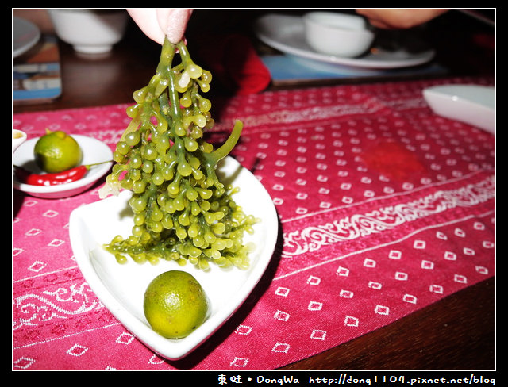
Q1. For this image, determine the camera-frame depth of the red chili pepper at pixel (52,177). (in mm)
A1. 421mm

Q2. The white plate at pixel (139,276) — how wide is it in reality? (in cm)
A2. 10.1cm

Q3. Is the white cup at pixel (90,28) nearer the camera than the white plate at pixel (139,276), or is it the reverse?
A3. The white plate

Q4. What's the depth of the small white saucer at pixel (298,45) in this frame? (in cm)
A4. 65.6cm

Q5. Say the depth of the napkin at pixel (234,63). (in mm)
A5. 583mm

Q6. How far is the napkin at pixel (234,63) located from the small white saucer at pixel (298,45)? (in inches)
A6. 4.1in

